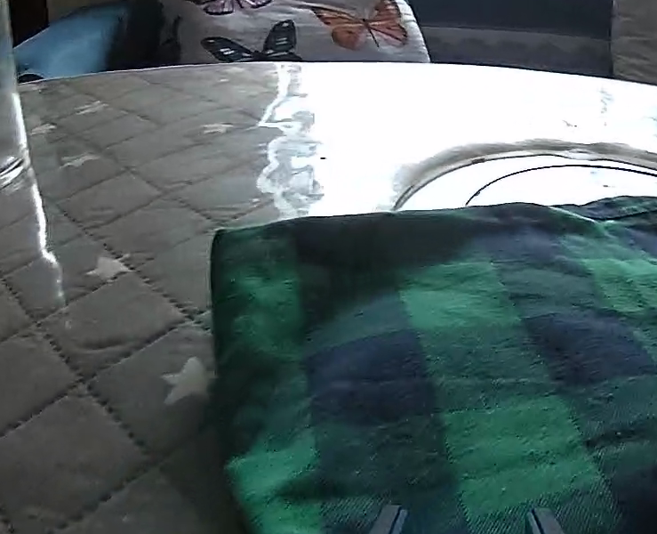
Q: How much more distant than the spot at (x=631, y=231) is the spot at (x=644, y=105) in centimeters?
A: ~23.1 centimeters
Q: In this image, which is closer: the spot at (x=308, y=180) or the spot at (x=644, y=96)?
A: the spot at (x=308, y=180)
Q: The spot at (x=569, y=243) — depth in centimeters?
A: ~29.2 centimeters
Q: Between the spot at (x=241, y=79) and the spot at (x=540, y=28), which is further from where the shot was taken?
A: the spot at (x=540, y=28)
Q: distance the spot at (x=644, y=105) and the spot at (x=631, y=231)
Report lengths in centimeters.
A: ~29.5 centimeters
